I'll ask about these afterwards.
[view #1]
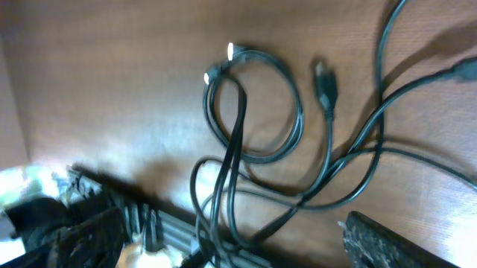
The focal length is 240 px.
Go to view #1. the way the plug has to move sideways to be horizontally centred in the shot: left.
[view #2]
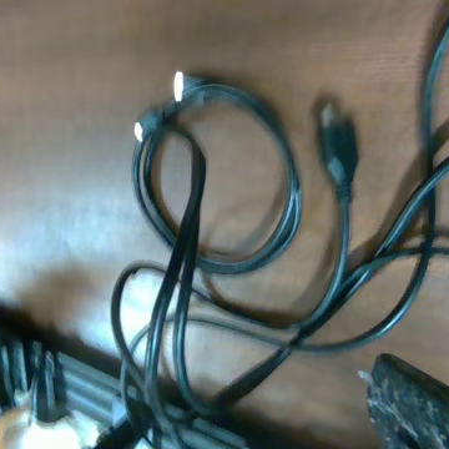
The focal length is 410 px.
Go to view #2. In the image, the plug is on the right.
